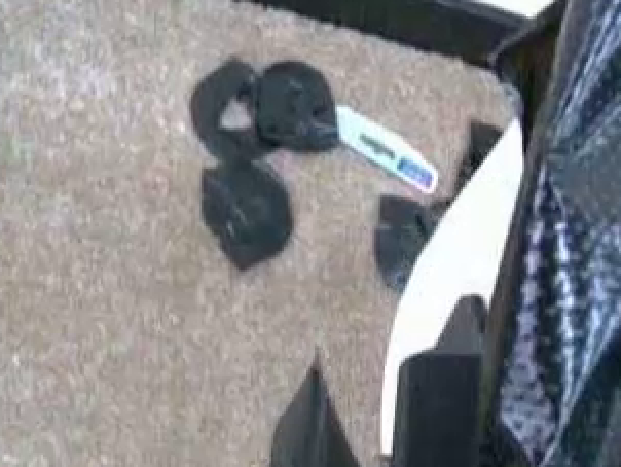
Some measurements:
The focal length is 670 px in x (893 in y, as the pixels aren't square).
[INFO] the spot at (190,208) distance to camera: 491 mm
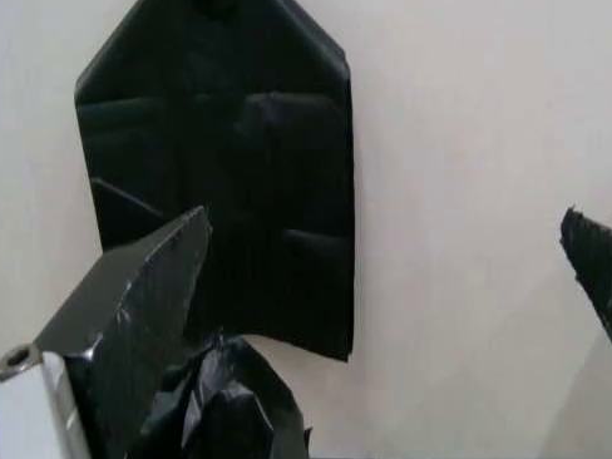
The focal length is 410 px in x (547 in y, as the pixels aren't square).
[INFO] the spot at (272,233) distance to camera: 488 mm
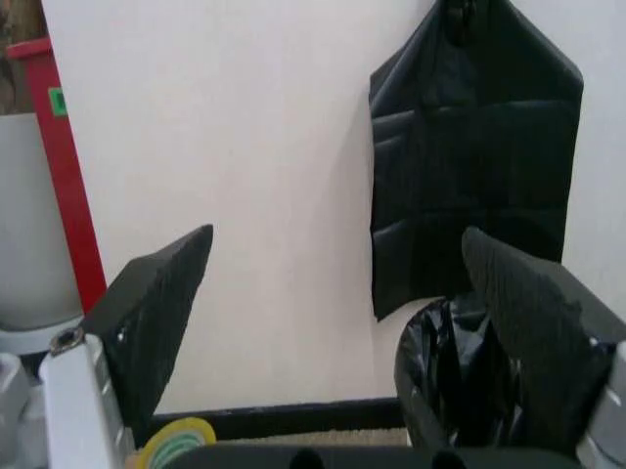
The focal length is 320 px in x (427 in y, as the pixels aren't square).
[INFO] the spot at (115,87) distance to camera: 490 mm
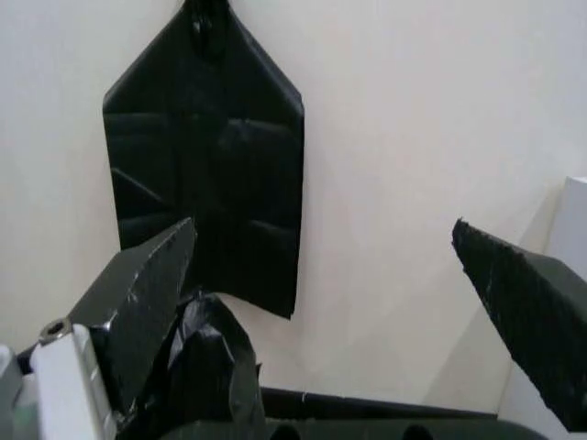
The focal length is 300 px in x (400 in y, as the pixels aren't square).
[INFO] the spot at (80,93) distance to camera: 495 mm
